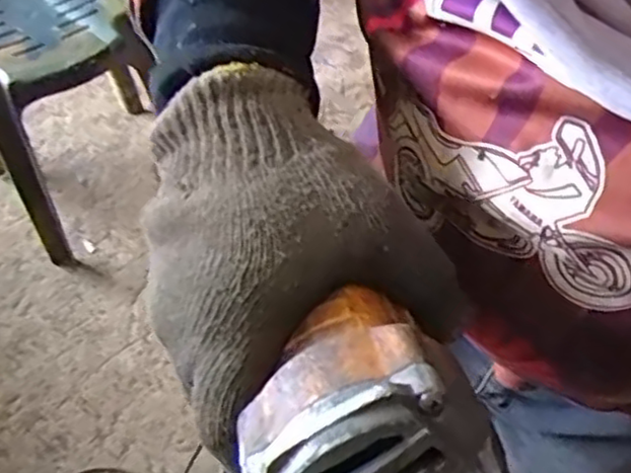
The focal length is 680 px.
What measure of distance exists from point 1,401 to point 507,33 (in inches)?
46.77

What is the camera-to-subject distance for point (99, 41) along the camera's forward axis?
3.520 feet

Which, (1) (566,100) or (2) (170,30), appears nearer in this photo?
(1) (566,100)

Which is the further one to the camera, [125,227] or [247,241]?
[125,227]

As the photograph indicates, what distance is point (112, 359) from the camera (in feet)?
4.08

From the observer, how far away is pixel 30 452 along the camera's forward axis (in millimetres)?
1149

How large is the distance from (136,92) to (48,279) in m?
0.45

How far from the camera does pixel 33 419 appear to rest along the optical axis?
46.47 inches

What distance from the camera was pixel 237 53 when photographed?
0.816ft

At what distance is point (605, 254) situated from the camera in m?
0.23

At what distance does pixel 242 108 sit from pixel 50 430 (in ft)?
3.52

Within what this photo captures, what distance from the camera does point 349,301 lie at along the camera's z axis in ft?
0.77

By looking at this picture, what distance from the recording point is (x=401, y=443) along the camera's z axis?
183 mm

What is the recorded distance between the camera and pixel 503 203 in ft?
0.79

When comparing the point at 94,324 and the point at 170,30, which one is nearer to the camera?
the point at 170,30

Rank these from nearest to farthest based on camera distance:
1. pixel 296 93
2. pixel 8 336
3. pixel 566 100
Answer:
pixel 566 100 → pixel 296 93 → pixel 8 336

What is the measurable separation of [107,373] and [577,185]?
1129mm

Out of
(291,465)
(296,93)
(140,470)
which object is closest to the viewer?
(291,465)

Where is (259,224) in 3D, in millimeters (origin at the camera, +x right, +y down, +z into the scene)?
(-18, -4, 228)

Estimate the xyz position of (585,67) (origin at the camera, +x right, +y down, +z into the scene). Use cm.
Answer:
(6.8, -4.3, 16.5)

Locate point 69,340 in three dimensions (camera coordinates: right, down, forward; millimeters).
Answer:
(-434, 185, 1257)

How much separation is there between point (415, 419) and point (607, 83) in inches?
3.97

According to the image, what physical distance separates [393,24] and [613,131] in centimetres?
11.7
